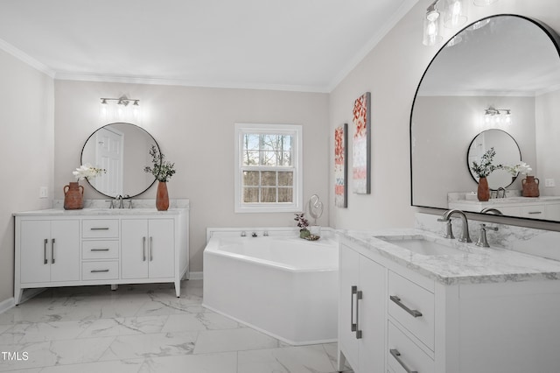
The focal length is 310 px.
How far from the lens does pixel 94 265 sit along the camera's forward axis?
3.14 m

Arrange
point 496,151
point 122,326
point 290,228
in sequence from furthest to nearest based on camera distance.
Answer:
1. point 290,228
2. point 122,326
3. point 496,151

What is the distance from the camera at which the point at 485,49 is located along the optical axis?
154cm

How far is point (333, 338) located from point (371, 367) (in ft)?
2.77

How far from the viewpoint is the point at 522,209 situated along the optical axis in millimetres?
1358

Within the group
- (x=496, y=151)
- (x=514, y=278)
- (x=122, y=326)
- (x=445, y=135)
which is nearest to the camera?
(x=514, y=278)

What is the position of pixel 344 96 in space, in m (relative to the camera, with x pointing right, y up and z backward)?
(0.73, 1.01, -3.53)

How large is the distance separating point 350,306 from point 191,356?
45.9 inches

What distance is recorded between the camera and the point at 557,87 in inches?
48.4

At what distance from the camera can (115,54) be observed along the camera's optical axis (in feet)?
10.2

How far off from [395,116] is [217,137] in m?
2.24

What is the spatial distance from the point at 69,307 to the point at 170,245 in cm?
106

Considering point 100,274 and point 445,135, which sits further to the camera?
point 100,274

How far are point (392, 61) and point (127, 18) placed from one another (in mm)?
2100

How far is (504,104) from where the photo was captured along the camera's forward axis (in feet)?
4.74

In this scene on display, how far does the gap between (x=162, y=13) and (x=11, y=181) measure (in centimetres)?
218

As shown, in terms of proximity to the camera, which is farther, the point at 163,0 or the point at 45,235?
the point at 45,235

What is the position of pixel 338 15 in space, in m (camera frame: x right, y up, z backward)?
(0.44, 1.31, -2.39)

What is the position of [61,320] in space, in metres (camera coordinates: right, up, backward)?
(-1.89, -1.15, -2.70)

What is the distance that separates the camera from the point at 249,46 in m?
2.93

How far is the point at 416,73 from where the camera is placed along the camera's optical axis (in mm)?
2135

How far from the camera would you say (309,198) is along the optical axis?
405cm

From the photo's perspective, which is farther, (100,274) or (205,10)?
(100,274)
